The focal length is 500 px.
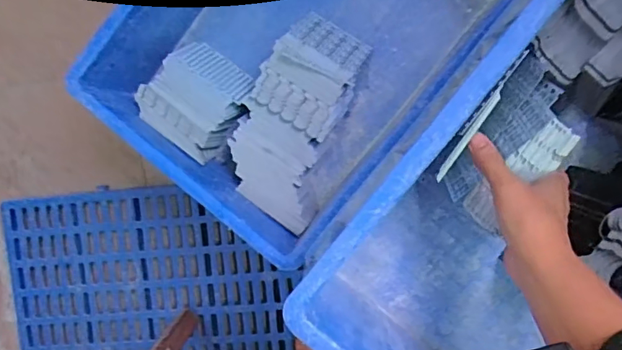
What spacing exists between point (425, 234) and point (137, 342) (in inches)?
24.66

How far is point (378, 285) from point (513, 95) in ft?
0.813

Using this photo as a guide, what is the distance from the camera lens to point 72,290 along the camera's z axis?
91.8 cm

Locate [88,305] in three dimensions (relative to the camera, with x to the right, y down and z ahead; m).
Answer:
(-0.406, 0.238, 0.908)

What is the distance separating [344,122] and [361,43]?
112mm

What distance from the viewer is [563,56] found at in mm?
429

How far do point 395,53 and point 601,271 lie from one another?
38.4cm

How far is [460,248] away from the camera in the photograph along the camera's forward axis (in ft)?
1.798

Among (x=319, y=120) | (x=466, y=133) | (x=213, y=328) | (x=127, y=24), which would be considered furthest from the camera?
(x=213, y=328)

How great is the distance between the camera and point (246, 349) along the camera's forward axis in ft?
2.929

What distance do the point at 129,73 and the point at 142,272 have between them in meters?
0.399

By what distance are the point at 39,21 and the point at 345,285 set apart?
740 millimetres

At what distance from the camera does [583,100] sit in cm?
51.6

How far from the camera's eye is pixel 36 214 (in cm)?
90.2

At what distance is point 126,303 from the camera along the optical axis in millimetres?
909

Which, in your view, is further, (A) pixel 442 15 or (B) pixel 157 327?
(B) pixel 157 327

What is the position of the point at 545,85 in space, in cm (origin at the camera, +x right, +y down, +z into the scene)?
(20.4, -7.8, 43.5)

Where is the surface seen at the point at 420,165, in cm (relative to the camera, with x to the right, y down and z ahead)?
(8.2, -0.7, 37.2)

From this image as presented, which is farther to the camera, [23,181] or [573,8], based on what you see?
[23,181]

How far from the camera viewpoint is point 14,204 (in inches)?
35.32

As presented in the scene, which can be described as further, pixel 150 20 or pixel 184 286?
pixel 184 286

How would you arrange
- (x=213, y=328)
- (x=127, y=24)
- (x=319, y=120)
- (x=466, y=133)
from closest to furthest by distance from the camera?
(x=466, y=133)
(x=127, y=24)
(x=319, y=120)
(x=213, y=328)

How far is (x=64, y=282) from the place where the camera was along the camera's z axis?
3.018ft
